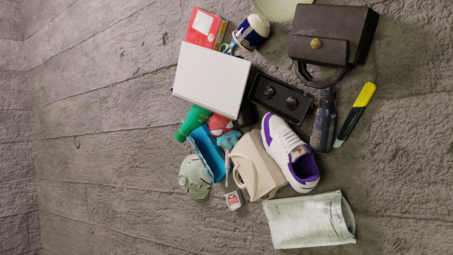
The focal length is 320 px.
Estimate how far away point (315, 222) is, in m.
0.873
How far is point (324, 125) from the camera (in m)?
0.806
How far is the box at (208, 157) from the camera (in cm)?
112.1
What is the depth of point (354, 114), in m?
0.794
